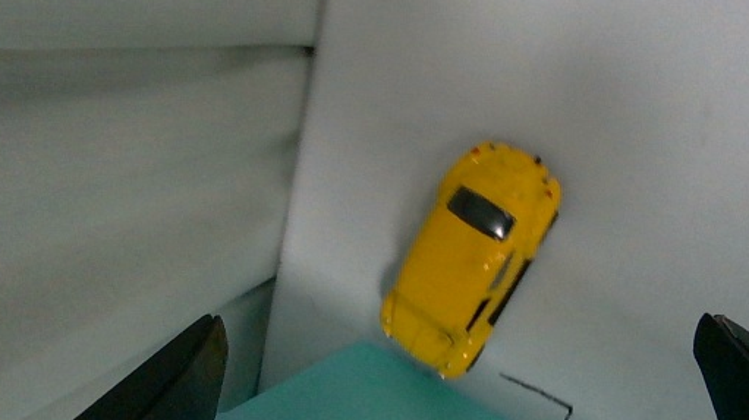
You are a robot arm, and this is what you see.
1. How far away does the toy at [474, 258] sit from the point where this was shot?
21.4 cm
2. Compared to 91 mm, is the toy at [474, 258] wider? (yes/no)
no
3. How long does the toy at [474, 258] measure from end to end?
9.5 cm
